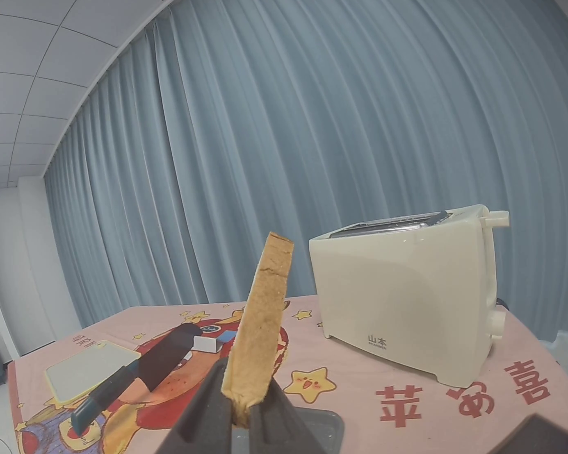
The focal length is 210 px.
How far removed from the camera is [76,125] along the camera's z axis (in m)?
1.61

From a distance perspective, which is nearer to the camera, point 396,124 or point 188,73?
point 396,124

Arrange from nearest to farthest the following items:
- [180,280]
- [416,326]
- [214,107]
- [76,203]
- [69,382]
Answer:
[416,326], [69,382], [214,107], [180,280], [76,203]

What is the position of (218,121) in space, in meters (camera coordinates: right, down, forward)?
(-0.334, -0.585, 1.072)

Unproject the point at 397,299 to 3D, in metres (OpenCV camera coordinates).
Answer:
(0.115, 0.069, 0.197)

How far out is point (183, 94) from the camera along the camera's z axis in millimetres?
1155

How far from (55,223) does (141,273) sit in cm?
232.6

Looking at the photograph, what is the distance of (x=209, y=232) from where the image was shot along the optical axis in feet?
3.76

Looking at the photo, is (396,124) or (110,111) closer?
(396,124)

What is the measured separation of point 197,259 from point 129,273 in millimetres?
802

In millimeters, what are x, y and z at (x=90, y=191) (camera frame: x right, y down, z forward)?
(-1848, -412, 1539)

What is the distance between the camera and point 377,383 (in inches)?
7.40

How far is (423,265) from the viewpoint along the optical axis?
17.4 cm

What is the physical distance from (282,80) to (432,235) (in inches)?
41.49

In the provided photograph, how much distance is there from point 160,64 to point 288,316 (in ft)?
5.75

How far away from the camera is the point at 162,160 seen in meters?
1.18

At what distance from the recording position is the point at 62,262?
2.04m

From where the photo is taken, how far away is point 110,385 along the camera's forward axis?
156 mm

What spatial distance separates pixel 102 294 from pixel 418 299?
8.323ft

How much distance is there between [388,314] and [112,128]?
2136mm

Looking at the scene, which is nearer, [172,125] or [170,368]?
[170,368]

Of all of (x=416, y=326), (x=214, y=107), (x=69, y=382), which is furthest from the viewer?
(x=214, y=107)

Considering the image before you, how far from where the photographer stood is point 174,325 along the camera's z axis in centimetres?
47.4
